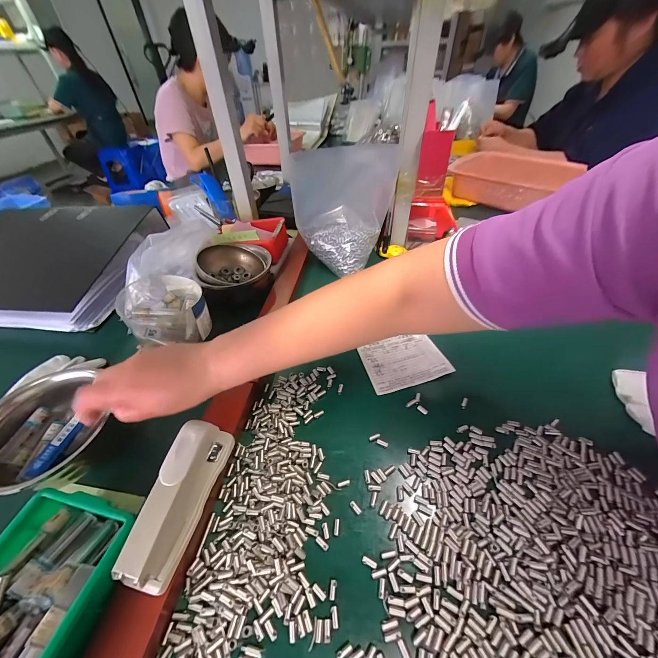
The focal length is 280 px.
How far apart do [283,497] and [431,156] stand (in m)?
0.51

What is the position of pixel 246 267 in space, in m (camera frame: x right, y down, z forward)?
(-0.150, -0.113, 0.513)

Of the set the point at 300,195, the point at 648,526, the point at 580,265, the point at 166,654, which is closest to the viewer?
the point at 580,265

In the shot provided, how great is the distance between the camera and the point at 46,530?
232 mm

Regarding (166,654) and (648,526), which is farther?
(648,526)

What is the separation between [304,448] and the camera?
12.23 inches

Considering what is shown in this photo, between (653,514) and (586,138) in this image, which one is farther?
(586,138)

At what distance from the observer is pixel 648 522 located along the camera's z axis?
25.1 cm

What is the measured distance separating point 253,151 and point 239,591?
1.25m

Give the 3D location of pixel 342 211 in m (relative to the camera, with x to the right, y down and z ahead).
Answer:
(0.024, -0.209, 0.502)

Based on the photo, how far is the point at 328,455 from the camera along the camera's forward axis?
309 millimetres

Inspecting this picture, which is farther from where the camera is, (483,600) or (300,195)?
(300,195)

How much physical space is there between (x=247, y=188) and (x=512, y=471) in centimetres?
63.8

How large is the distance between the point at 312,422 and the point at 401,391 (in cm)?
12.0

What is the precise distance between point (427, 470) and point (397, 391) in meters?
0.10

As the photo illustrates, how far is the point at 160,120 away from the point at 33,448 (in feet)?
4.18

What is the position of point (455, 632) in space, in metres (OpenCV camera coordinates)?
(0.094, 0.226, 0.210)

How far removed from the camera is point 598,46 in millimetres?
750

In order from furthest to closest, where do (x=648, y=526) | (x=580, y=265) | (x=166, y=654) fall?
(x=648, y=526) > (x=166, y=654) > (x=580, y=265)

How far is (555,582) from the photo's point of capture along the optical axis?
227 mm

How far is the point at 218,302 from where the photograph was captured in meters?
0.45

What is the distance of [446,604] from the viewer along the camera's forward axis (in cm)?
22.2

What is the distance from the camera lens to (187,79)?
1073mm
